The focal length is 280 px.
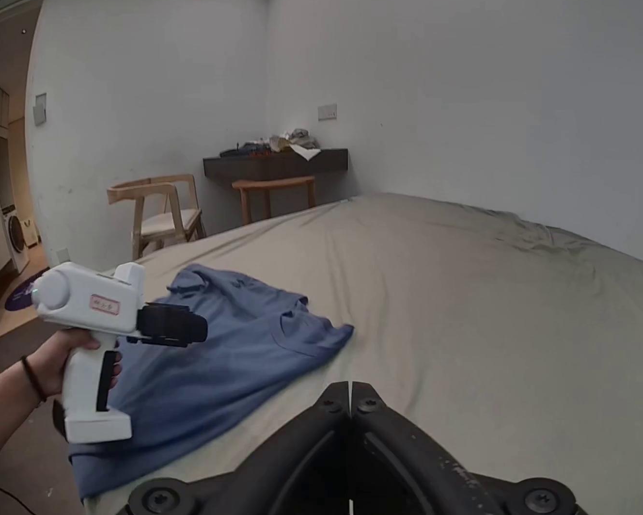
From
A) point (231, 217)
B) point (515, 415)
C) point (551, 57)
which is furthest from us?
point (231, 217)

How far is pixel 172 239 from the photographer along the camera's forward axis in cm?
129.2

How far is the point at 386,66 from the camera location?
1.245 meters

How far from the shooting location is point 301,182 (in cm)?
132.4

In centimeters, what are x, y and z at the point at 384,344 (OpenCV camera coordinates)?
(9.6, 13.4, 40.1)

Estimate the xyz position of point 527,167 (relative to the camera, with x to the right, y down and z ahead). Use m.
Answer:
(0.860, -0.397, 0.903)

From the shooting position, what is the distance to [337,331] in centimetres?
41.8

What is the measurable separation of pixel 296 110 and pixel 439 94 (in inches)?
44.60

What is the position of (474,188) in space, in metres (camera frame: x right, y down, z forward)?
(0.708, -0.332, 1.127)

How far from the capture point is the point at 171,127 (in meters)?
1.738

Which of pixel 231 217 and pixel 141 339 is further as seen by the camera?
pixel 231 217

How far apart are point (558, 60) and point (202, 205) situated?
7.898 ft

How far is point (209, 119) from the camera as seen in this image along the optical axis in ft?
6.223

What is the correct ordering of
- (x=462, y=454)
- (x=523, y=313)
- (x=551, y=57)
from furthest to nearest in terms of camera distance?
(x=551, y=57) > (x=523, y=313) > (x=462, y=454)

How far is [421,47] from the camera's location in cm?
106.4

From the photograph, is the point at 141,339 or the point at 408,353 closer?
the point at 141,339

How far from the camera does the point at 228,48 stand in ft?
5.775

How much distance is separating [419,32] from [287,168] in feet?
3.316

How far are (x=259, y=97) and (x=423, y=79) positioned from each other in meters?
1.476

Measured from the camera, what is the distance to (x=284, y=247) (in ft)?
2.612

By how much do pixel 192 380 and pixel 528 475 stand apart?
42.8cm

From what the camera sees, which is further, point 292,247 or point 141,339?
point 292,247

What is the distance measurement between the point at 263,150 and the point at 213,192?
2.791ft
